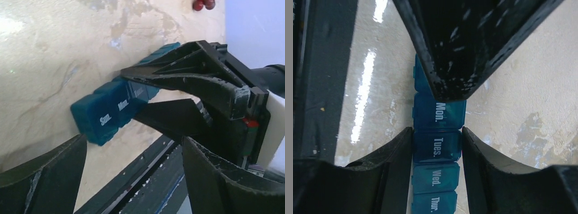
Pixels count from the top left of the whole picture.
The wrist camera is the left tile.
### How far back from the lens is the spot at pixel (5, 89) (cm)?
I'd say 13.5 cm.

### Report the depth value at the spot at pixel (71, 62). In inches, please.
7.0 in or so.

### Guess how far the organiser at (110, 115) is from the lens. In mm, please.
Estimated at 185 mm.

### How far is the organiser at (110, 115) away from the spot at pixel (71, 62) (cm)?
Around 5.5 cm.

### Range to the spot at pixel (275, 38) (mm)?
I'd say 645 mm.

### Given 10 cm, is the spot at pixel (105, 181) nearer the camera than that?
no

